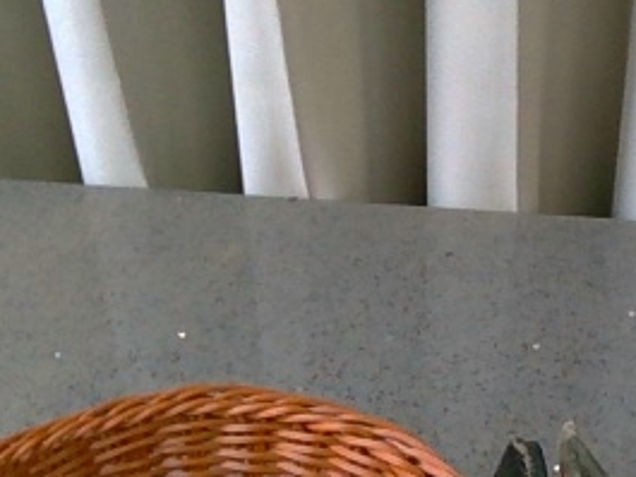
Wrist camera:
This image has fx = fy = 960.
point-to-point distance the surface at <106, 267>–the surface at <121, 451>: 10 in.
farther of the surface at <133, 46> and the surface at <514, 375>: The surface at <133, 46>.
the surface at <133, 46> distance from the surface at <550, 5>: 11 in.
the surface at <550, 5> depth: 23 in.
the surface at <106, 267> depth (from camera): 25 in.
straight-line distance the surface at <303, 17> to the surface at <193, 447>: 12 in.
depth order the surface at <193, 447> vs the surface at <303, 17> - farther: The surface at <303, 17>.
